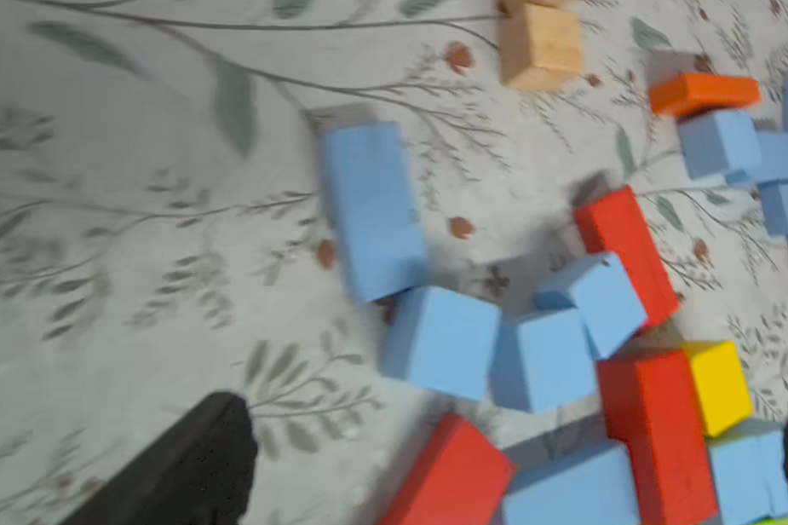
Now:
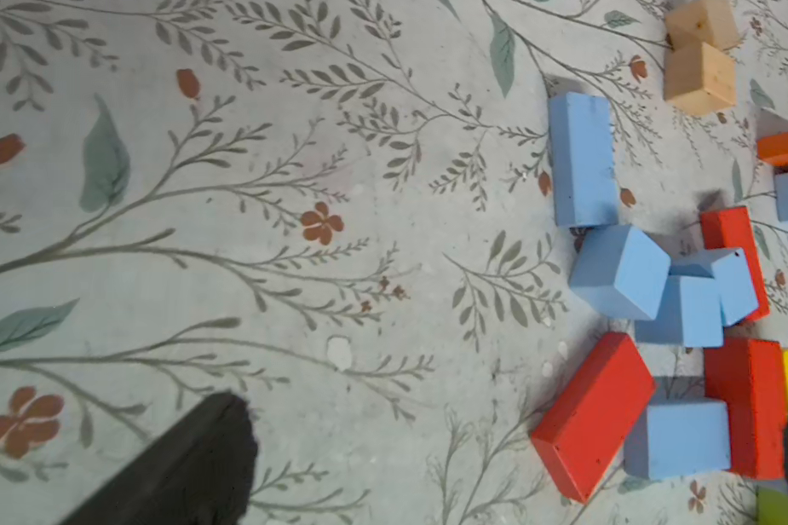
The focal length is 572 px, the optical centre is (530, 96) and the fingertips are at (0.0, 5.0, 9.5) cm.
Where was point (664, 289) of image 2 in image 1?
[493, 351]
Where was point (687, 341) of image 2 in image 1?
[536, 404]
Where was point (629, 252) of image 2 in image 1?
[427, 327]
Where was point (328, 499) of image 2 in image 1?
out of view
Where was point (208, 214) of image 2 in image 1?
out of view
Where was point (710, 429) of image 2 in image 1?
[604, 487]
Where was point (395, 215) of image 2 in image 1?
[73, 383]
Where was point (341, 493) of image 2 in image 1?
out of view
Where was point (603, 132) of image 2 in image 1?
[396, 166]
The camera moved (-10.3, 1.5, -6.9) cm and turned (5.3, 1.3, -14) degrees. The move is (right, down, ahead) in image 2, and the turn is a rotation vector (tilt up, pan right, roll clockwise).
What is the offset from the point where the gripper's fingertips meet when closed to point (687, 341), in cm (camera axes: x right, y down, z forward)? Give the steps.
Same point in image 1: (536, 404)
Lens distortion: small
Corrected for the turn = (536, 404) rotated by (-5.3, -1.3, 14) degrees = (437, 466)
Disparity in x = 437 - 687 = -250 px
Pixels from centre = 437 - 530 = -93 px
Depth = (focal length * move right - pixels from centre * move ahead) / disparity = (572 * (-10.3) - (-93) * (-6.9)) / (-250) = (-5891.6 - 641.7) / (-250) = -6533.3 / (-250) = 26.1 cm
Right of the camera: about 7.2 cm
Down from the camera: about 10.5 cm
From the fingertips = (right, down, depth) - fingertips = (7.2, 10.5, 26.1) - (0.0, 5.0, 9.5) = (7.2, 5.5, 16.6) cm
Between the fingers? no
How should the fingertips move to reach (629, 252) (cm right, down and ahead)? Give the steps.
Same point in image 1: (427, 327)
Lens distortion: small
Corrected for the turn = (427, 327) rotated by (-5.3, -1.3, 14) degrees = (347, 357)
Disparity in x = 347 - 629 = -282 px
Pixels from centre = 347 - 530 = -183 px
Depth = (focal length * move right - pixels from centre * move ahead) / disparity = (572 * (-10.3) - (-183) * (-6.9)) / (-282) = (-5891.6 - 1262.7) / (-282) = -7154.3 / (-282) = 25.4 cm
Right of the camera: about 4.4 cm
Down from the camera: about 6.5 cm
From the fingertips = (right, down, depth) - fingertips = (4.4, 6.5, 25.4) - (0.0, 5.0, 9.5) = (4.4, 1.5, 15.9) cm
Between the fingers? no
